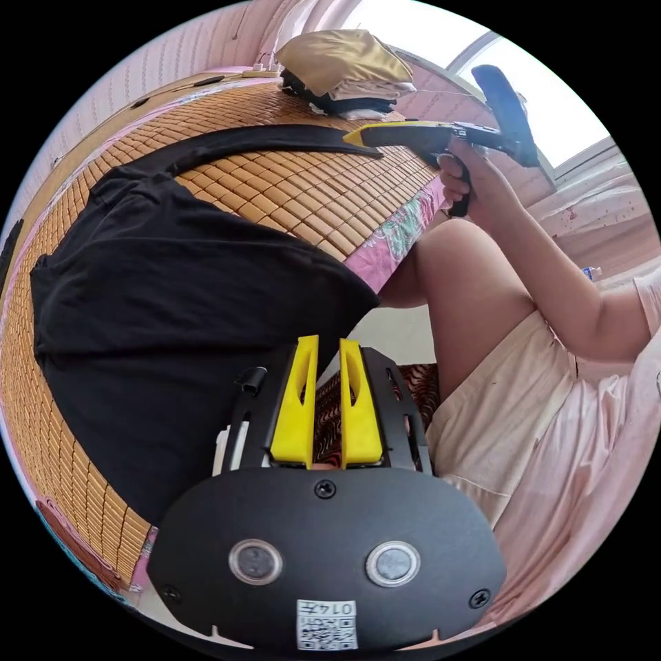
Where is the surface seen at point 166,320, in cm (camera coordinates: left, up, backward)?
(20.1, 2.0, -18.3)

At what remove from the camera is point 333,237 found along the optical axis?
282mm

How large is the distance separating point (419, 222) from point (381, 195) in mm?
119

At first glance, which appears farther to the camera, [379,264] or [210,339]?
[379,264]

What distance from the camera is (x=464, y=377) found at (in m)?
0.25

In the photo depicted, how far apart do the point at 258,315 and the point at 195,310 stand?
0.262 ft

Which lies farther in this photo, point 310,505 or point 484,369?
point 484,369

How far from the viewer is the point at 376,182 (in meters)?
0.34

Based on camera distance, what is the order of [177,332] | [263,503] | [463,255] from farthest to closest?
1. [463,255]
2. [177,332]
3. [263,503]

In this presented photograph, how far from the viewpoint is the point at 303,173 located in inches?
11.42

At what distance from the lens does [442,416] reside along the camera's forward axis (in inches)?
9.85

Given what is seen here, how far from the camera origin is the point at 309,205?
0.921ft

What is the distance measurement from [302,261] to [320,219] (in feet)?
0.33

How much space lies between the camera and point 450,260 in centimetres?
30.2

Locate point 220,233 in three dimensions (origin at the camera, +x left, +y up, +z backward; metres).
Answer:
(0.157, 0.144, -0.222)

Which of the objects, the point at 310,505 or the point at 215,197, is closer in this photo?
the point at 310,505

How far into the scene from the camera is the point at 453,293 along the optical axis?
11.45 inches

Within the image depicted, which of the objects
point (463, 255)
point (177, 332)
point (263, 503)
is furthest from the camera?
point (463, 255)

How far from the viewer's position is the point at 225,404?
0.20 m

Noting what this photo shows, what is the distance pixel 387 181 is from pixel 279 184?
260 mm

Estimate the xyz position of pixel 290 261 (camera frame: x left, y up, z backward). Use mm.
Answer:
(55, 99, -242)

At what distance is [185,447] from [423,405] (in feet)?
1.23

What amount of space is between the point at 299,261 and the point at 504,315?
304 mm
